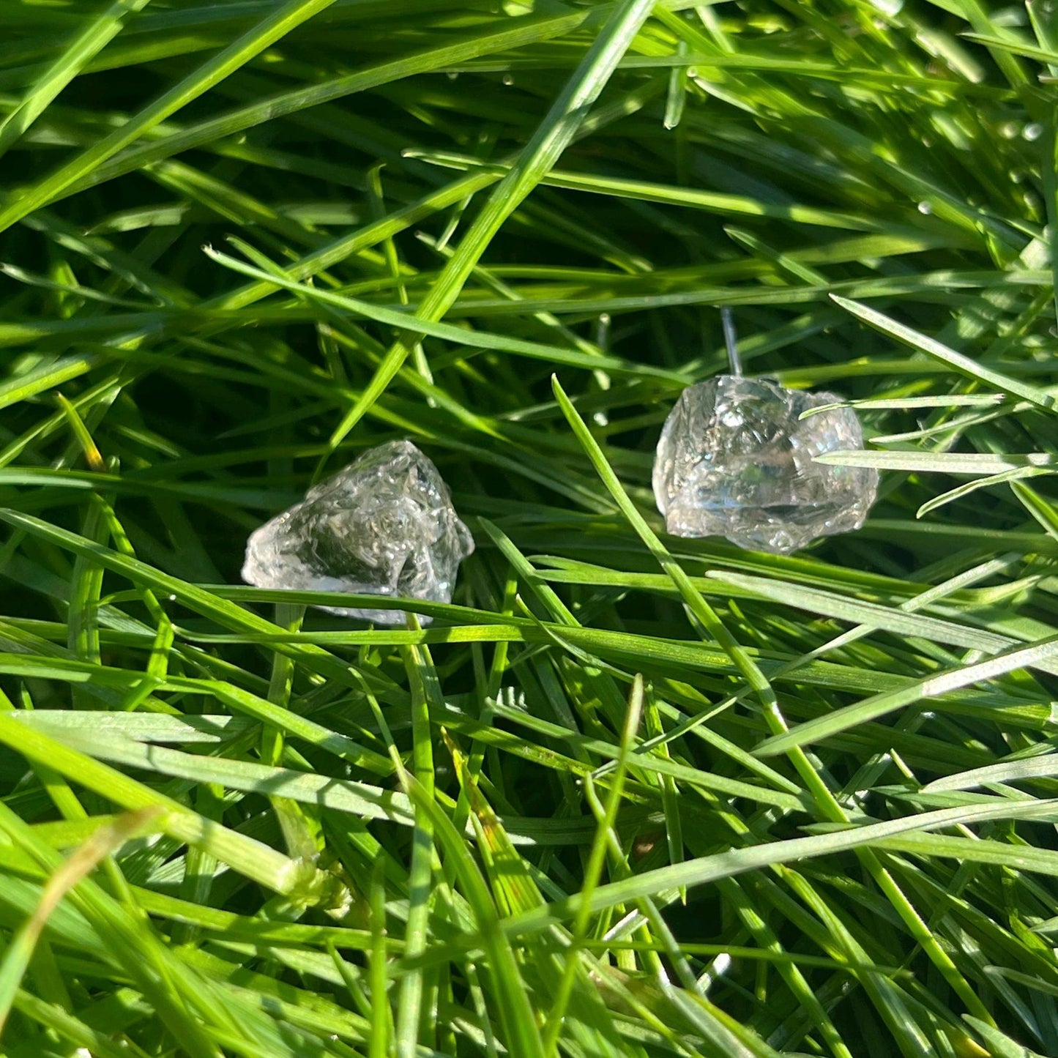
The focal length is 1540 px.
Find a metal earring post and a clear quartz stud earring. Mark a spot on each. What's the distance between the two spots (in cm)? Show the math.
Metal earring post: pixel (731, 342), depth ≈ 7.8 cm
Clear quartz stud earring: pixel (758, 463), depth ≈ 7.8 cm
Difference across the image ≈ 0.6 cm
Depth difference = 7.8 − 7.8 = 0.0 cm
Straight-line distance = √(difference across the image² + depth difference²) = √(0.6² + 0.0²) = 0.6 cm
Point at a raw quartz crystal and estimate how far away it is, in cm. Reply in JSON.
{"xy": [367, 534], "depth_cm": 7.6}
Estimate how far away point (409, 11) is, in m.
0.074
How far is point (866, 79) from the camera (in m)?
0.074
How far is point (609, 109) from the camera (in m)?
0.075
